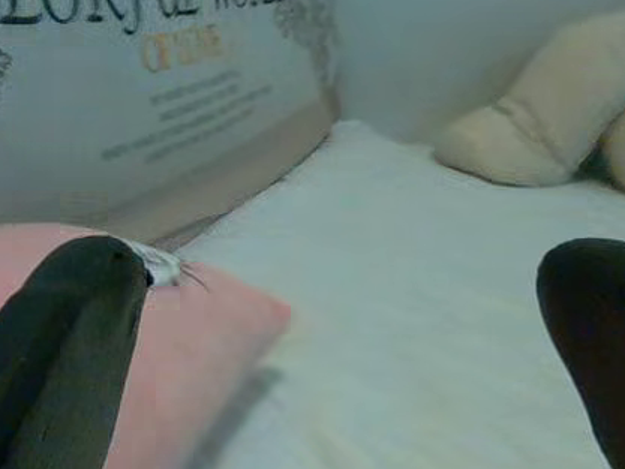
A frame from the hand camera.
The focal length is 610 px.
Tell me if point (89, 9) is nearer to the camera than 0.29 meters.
no
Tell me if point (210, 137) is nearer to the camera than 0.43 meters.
no
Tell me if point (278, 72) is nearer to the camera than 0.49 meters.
no
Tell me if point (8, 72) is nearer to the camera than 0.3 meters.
no
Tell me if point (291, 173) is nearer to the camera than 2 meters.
yes
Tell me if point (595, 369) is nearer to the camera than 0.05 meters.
no
